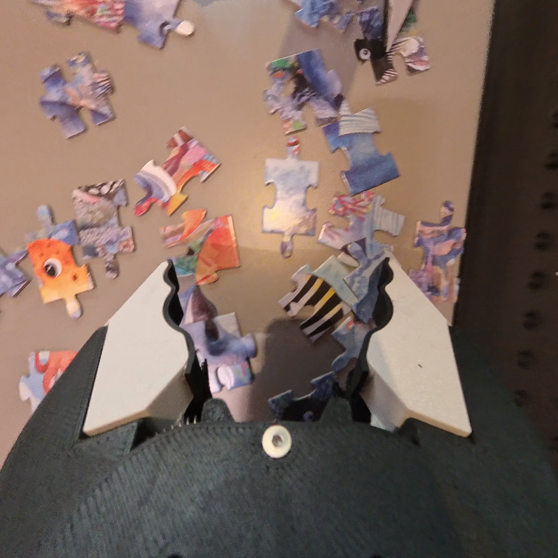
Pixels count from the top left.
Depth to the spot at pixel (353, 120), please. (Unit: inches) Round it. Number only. 6
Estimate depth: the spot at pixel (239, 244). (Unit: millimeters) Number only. 151
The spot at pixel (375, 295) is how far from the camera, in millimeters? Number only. 149
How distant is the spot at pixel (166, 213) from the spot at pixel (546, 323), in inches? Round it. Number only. 9
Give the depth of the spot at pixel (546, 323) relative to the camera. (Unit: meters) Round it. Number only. 0.13
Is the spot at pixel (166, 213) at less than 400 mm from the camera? Yes.
